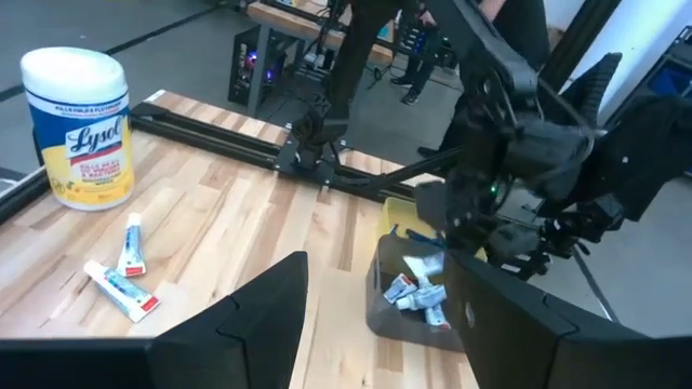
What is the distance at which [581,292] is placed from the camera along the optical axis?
2161 millimetres

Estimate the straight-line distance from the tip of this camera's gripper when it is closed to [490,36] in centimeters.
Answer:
39.3

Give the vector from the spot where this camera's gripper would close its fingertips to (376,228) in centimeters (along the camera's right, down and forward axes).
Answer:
(4.7, 4.2, 59.0)

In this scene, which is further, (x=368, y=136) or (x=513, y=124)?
(x=368, y=136)

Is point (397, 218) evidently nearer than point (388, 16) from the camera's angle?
No

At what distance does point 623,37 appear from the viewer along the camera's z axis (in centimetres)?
342.5

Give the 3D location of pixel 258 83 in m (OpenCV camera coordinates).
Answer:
(-0.551, -0.705, 2.157)

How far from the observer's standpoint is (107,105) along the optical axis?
45.2cm

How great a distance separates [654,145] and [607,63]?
5.787 ft

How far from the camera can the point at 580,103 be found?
9.173ft

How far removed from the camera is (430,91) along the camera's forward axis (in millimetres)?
4175

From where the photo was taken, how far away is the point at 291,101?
9.233 ft

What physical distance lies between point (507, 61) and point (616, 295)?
2.54m

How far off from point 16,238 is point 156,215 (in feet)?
0.55

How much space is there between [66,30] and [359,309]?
361.8 centimetres

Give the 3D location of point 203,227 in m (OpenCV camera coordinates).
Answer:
(-0.237, 0.049, 0.575)

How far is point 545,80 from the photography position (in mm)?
584

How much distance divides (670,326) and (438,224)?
2.64 metres

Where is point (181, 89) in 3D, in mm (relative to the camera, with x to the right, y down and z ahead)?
(-1280, -834, 2668)

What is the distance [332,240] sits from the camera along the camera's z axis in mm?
640

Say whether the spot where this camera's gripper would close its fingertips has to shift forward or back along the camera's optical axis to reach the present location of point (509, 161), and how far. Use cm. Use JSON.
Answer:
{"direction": "forward", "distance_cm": 27.8}

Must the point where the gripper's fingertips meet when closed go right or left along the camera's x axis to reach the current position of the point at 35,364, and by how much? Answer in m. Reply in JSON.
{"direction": "left", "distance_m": 0.042}

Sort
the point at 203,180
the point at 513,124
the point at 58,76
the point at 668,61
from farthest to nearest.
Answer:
the point at 668,61
the point at 203,180
the point at 58,76
the point at 513,124

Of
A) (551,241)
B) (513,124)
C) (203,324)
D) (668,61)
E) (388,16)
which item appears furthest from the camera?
(668,61)

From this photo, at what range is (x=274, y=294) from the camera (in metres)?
0.07

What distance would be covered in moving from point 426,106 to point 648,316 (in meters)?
2.55
